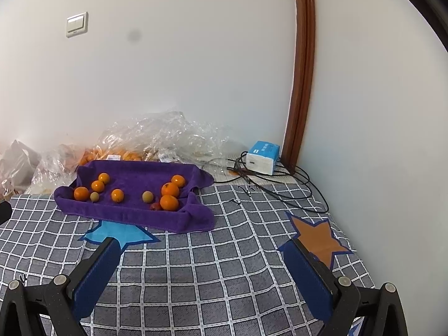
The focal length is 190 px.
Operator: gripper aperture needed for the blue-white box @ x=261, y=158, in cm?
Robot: Maybe 9.5 centimetres.
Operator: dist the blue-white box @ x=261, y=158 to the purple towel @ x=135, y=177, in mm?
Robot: Roughly 374 millimetres in a straight line.
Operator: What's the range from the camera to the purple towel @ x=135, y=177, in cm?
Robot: 51.9 centimetres or so.
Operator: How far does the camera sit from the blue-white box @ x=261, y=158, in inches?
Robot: 22.0 inches or so.
